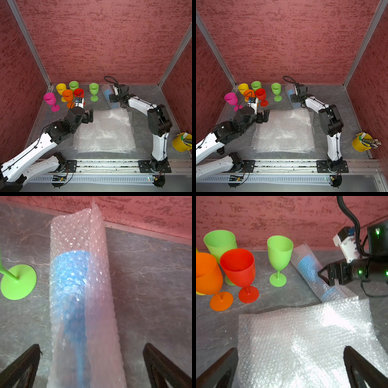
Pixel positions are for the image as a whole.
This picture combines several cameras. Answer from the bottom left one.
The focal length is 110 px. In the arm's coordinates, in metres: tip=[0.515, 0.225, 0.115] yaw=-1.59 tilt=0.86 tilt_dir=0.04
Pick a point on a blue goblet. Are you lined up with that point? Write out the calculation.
Blue goblet: pixel (71, 274)
Going straight down, the gripper lands at: (91, 349)
Error right in the image ~ -0.024 m
Error up in the image ~ 0.076 m
Image right, in the arm's axes = (cos(yaw), sin(yaw)) = (cos(-1.59), sin(-1.59)) = (-0.019, -1.000)
Image up, in the arm's axes = (-sin(yaw), cos(yaw)) = (1.000, -0.019)
Move = error right * image right + error up * image up = -0.024 * (-0.019, -1.000) + 0.076 * (1.000, -0.019) = (0.076, 0.023) m
Target = tip + move = (0.515, 0.225) + (0.076, 0.023) = (0.591, 0.248) m
Distance to move = sqrt(0.076**2 + 0.023**2) = 0.079 m
Lined up (within 0.02 m)? 0.079 >= 0.02, so no
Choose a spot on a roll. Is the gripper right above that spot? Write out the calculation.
Roll: pixel (97, 304)
Going straight down, the gripper lands at: (91, 349)
Error right in the image ~ 0.006 m
Error up in the image ~ 0.044 m
Image right, in the arm's axes = (cos(yaw), sin(yaw)) = (cos(-1.59), sin(-1.59)) = (-0.019, -1.000)
Image up, in the arm's axes = (-sin(yaw), cos(yaw)) = (1.000, -0.019)
Move = error right * image right + error up * image up = 0.006 * (-0.019, -1.000) + 0.044 * (1.000, -0.019) = (0.044, -0.007) m
Target = tip + move = (0.515, 0.225) + (0.044, -0.007) = (0.559, 0.218) m
Distance to move = sqrt(0.044**2 + (-0.007)**2) = 0.045 m
Lined up (within 0.02 m)? 0.045 >= 0.02, so no
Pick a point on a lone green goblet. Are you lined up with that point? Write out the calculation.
Lone green goblet: pixel (18, 281)
Going straight down, the gripper lands at: (91, 349)
Error right in the image ~ -0.156 m
Error up in the image ~ 0.110 m
Image right, in the arm's axes = (cos(yaw), sin(yaw)) = (cos(-1.59), sin(-1.59)) = (-0.019, -1.000)
Image up, in the arm's axes = (-sin(yaw), cos(yaw)) = (1.000, -0.019)
Move = error right * image right + error up * image up = -0.156 * (-0.019, -1.000) + 0.110 * (1.000, -0.019) = (0.113, 0.154) m
Target = tip + move = (0.515, 0.225) + (0.113, 0.154) = (0.628, 0.379) m
Distance to move = sqrt(0.113**2 + 0.154**2) = 0.191 m
Lined up (within 0.02 m)? 0.191 >= 0.02, so no
